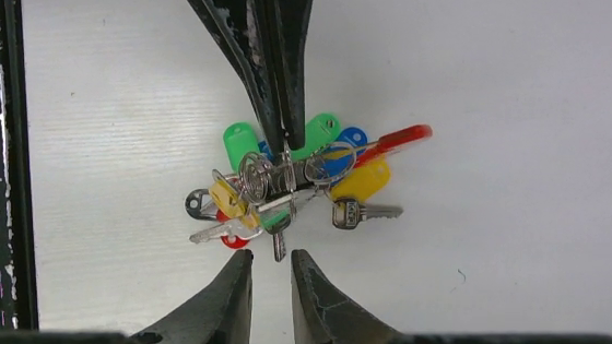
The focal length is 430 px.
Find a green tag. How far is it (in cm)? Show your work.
Location: (239, 135)
Opposite edges: (226, 150), (257, 141)
Size in pixels = √((257 - 226)² + (150 - 141)²) = 32 px
Real size ≈ 2.3 cm
Depth = focal length · real size / size in pixels = 430 · 2.3 / 32 = 30.9 cm
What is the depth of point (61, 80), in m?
0.306
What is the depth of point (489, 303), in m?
0.311
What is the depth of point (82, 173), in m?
0.303
